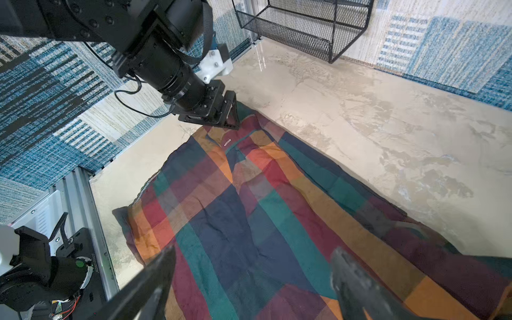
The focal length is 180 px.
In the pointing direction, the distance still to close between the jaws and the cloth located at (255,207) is 20 centimeters.
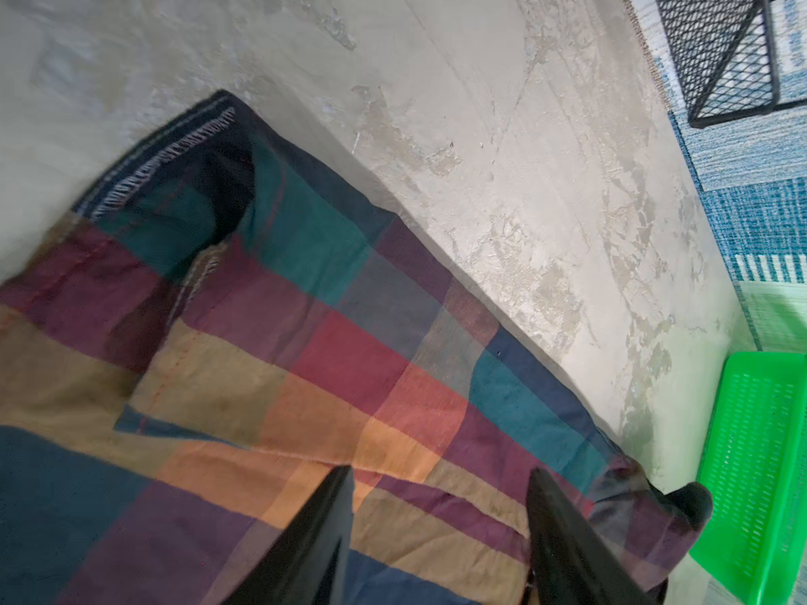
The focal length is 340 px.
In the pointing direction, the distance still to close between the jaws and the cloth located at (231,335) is 7 centimeters.
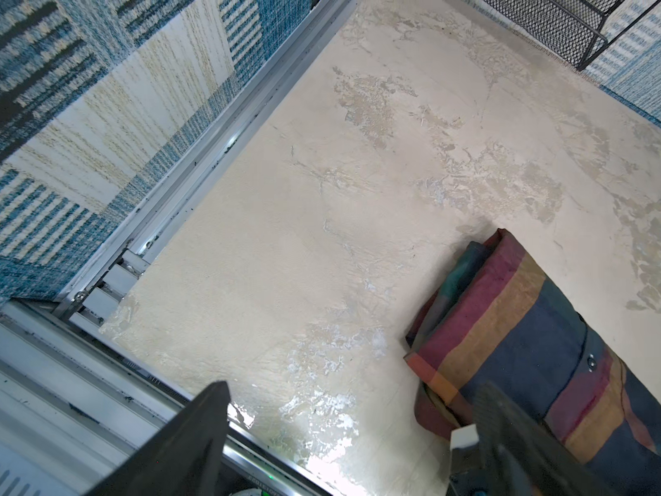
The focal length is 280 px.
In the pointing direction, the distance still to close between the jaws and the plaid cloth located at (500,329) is 17 centimeters.
